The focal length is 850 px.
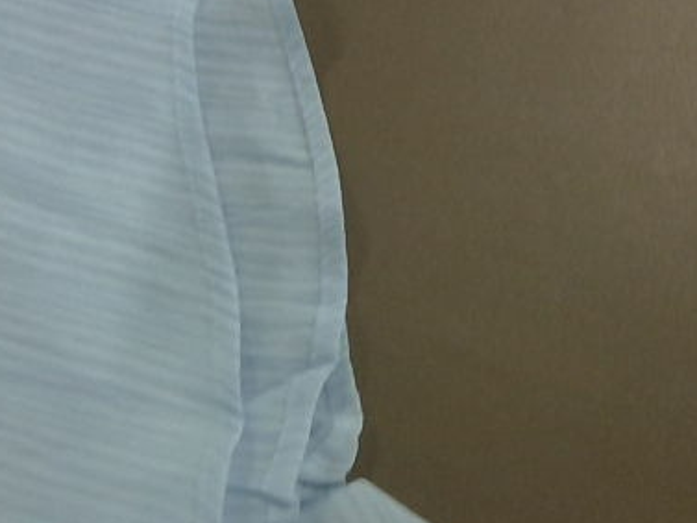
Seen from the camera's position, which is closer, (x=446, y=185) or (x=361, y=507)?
(x=361, y=507)

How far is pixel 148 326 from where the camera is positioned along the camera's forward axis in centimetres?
26.8

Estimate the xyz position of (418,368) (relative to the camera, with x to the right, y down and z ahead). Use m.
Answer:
(0.022, 0.033, 0.264)

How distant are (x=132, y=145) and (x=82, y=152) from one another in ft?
0.053

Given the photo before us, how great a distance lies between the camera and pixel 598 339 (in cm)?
26.4

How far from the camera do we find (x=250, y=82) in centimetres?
28.5

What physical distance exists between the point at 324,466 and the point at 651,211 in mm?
130

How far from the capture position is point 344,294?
0.268 metres

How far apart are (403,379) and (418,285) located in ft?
0.097

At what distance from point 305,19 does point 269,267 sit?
87mm

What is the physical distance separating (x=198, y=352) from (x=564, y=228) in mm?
121

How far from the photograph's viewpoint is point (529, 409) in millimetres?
261

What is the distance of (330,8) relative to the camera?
0.290m

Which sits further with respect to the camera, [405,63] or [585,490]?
[405,63]

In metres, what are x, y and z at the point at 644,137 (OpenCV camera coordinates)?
(0.096, -0.040, 0.276)

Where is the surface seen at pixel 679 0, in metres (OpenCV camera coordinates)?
(0.111, -0.088, 0.284)

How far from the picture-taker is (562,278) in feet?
0.878

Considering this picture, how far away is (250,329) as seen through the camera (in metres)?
0.267

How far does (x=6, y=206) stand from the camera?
277mm

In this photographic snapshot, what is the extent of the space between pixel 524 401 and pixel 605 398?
25mm
